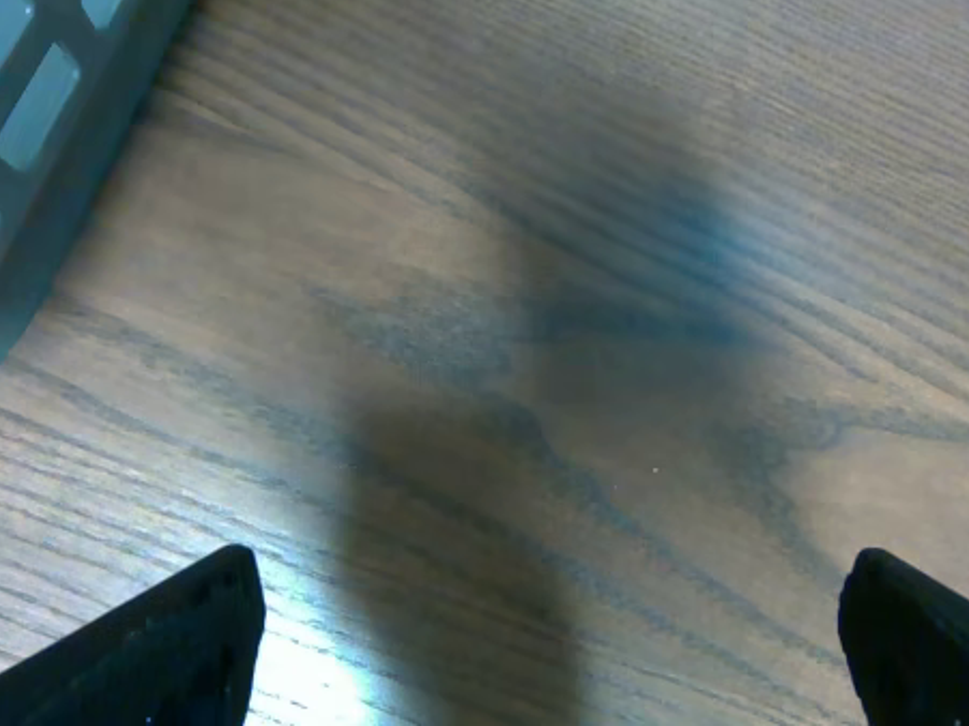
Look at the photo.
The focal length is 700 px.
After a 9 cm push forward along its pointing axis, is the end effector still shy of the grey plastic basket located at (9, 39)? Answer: No
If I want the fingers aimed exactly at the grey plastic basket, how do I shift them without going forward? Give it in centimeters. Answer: 10.1 cm left and 6.6 cm up
